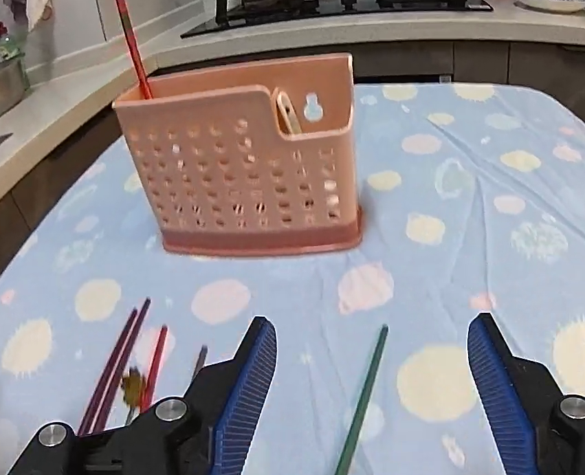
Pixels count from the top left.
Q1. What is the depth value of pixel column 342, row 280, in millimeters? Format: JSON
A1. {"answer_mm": 320}

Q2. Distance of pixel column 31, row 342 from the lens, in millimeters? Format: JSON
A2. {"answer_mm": 323}

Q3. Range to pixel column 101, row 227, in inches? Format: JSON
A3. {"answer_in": 17.3}

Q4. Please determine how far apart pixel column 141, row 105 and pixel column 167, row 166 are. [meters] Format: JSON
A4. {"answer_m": 0.055}

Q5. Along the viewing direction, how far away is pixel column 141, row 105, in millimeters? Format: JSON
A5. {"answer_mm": 292}

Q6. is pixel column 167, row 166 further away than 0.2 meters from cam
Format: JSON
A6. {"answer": true}

